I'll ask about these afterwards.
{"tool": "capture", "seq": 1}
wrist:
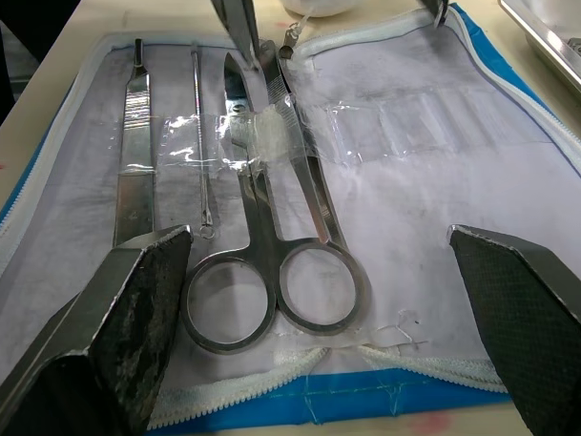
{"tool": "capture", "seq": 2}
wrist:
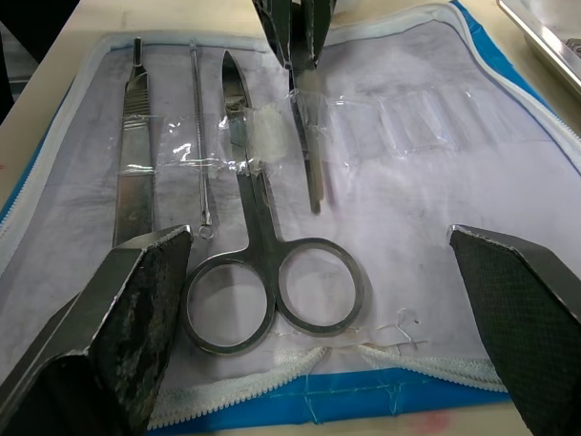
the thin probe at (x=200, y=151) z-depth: 11.9 centimetres
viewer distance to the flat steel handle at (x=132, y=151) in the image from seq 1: 11.9 centimetres
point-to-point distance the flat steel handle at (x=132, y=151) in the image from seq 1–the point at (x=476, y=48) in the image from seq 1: 15.1 centimetres
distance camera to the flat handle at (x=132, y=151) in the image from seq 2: 11.5 centimetres
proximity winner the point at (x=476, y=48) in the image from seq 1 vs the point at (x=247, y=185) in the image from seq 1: the point at (x=247, y=185) in the image from seq 1
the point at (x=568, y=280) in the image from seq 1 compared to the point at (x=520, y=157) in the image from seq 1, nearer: the point at (x=568, y=280) in the image from seq 1
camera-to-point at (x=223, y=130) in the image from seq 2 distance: 12.6 centimetres
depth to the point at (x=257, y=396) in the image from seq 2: 7.9 centimetres
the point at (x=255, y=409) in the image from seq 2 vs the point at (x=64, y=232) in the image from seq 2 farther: the point at (x=64, y=232) in the image from seq 2
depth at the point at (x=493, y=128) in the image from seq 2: 12.7 centimetres
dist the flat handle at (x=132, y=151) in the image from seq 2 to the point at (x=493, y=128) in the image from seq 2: 12.0 centimetres
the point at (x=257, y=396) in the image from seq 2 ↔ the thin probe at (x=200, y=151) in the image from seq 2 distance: 7.5 centimetres
